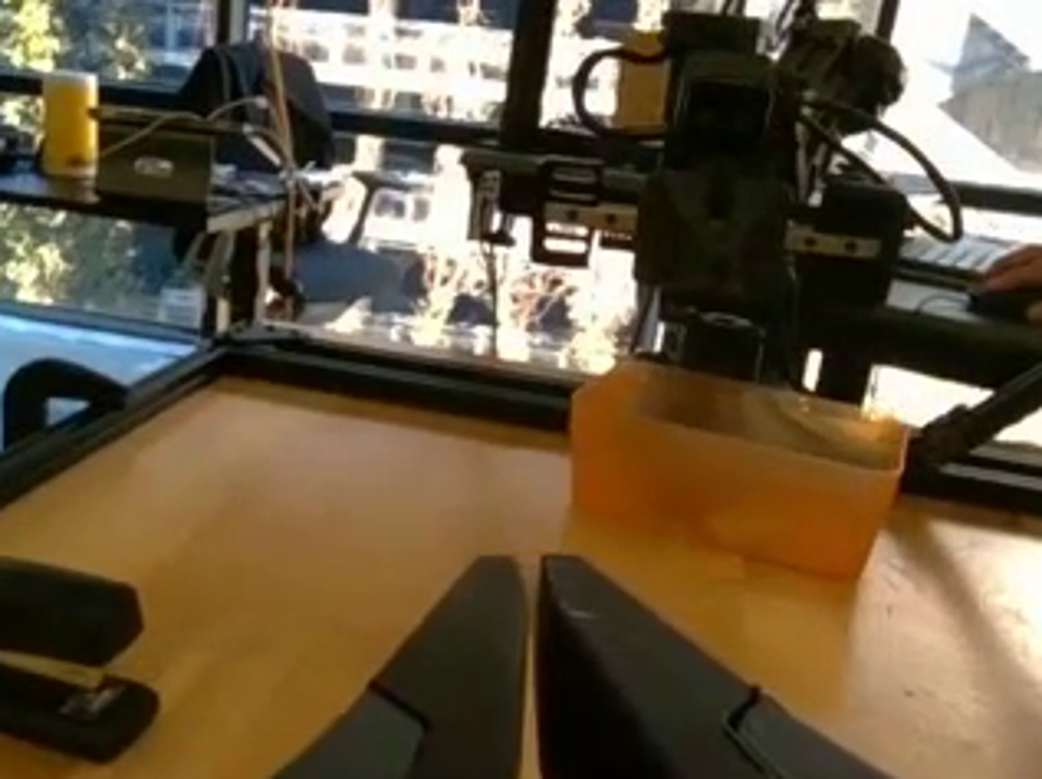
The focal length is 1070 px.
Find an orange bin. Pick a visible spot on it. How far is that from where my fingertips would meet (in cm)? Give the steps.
Where the fingertips would meet: at (535, 608), depth ≈ 11.0 cm
Orange bin: at (751, 465), depth ≈ 58.9 cm
Forward = object depth - fingertip depth = 58.9 - 11.0 = 47.9 cm
Right of the fingertips ≈ 16.4 cm
Down from the fingertips ≈ 0.5 cm
Straight-line distance = √(forward² + right² + down²) = √(47.9² + 16.4² + 0.5²) = 50.6 cm
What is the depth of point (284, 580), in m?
0.52
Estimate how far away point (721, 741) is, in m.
0.07
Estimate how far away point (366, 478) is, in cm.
65.3
